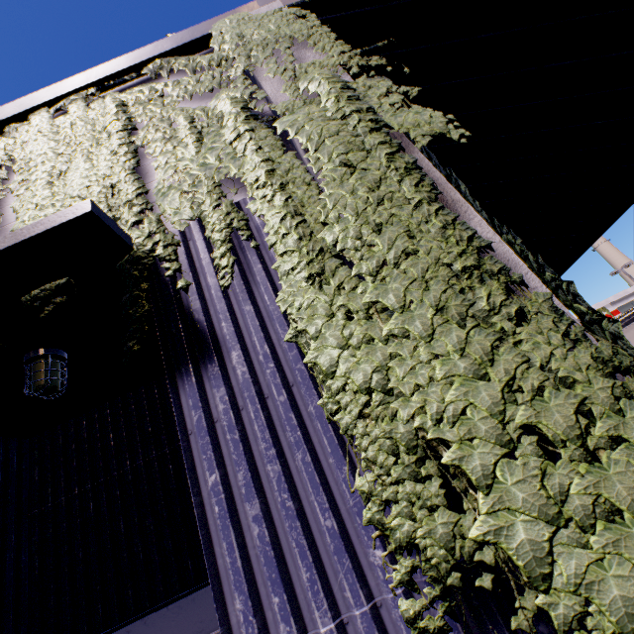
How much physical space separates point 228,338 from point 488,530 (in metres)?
1.65

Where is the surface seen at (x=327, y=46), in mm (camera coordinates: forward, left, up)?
(2910, -95, 2487)

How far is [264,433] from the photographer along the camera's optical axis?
179cm

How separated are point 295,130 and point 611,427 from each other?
2.50 m

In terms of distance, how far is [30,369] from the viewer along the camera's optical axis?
10.1ft

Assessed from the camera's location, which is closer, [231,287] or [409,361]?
[409,361]

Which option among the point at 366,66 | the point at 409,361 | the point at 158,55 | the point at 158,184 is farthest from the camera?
the point at 366,66

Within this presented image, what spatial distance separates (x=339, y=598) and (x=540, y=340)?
149cm

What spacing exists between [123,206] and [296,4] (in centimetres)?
288

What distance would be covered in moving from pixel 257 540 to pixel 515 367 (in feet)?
4.88

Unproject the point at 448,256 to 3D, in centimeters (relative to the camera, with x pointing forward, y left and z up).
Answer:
(175, -72, 34)

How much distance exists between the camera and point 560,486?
1.16 meters

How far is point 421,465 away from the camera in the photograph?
151cm

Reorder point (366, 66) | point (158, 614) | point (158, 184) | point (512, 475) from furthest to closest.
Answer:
point (366, 66) → point (158, 614) → point (158, 184) → point (512, 475)

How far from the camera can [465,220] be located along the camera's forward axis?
6.39 ft

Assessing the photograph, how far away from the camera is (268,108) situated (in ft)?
10.0

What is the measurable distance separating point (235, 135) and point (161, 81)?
169 centimetres

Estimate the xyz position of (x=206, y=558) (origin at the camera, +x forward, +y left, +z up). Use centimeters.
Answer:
(158, 55, -120)

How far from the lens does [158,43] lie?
11.9 ft

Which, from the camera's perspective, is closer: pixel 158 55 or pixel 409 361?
pixel 409 361

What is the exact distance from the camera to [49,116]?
345 centimetres

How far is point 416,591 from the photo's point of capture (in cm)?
138
